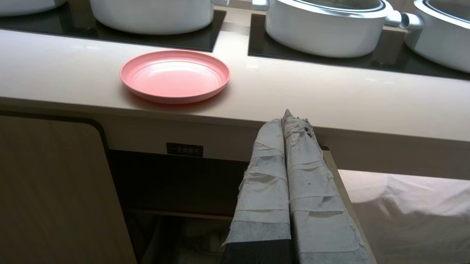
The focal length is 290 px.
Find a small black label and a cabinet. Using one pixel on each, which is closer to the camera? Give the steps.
Small black label: at (184, 150), depth ≈ 52.8 cm
Cabinet: at (180, 190), depth ≈ 84.7 cm
Comparison: 52.8 < 84.7
Closer: small black label
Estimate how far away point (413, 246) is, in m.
0.821
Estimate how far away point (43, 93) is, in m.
0.464
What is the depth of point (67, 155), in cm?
52.0
